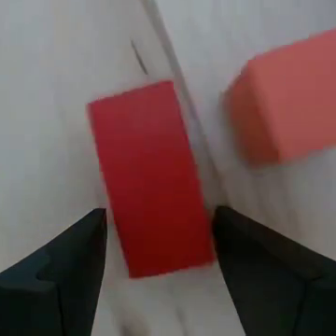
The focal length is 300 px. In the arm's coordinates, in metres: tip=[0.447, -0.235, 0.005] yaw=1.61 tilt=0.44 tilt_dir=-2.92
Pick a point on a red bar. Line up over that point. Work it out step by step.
Red bar: pixel (152, 177)
Where the gripper would land: (162, 221)
Gap right in the picture ≈ -0.003 m
Gap up in the picture ≈ 0.015 m
Picture right, in the arm's axes = (cos(yaw), sin(yaw)) = (cos(1.61), sin(1.61)) = (-0.039, 0.999)
Picture up, in the arm's axes = (-sin(yaw), cos(yaw)) = (-0.999, -0.039)
Move = gap right × picture right + gap up × picture up = -0.003 × (-0.039, 0.999) + 0.015 × (-0.999, -0.039) = (-0.015, -0.004) m
New position = tip + move = (0.447, -0.235) + (-0.015, -0.004) = (0.432, -0.239) m
Length of the move = √((-0.015)² + (-0.004)²) = 0.016 m
Lined up before moving (within 0.02 m)? 0.016 < 0.02, so yes
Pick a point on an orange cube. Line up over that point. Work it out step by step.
Orange cube: pixel (306, 92)
Where the gripper would land: (162, 221)
Gap right in the picture ≈ 0.037 m
Gap up in the picture ≈ 0.037 m
Picture right, in the arm's axes = (cos(yaw), sin(yaw)) = (cos(1.61), sin(1.61)) = (-0.039, 0.999)
Picture up, in the arm's axes = (-sin(yaw), cos(yaw)) = (-0.999, -0.039)
Move = gap right × picture right + gap up × picture up = 0.037 × (-0.039, 0.999) + 0.037 × (-0.999, -0.039) = (-0.038, 0.036) m
New position = tip + move = (0.447, -0.235) + (-0.038, 0.036) = (0.409, -0.199) m
Length of the move = √((-0.038)² + 0.036²) = 0.052 m
Lined up before moving (within 0.02 m)? 0.052 ≥ 0.02, so no
